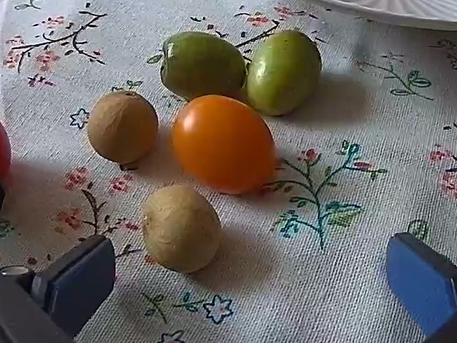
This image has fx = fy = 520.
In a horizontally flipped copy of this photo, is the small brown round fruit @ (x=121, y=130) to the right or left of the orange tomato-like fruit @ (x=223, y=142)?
Right

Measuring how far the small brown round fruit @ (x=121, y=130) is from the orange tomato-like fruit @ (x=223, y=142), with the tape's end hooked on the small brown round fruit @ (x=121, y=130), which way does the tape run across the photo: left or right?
Right

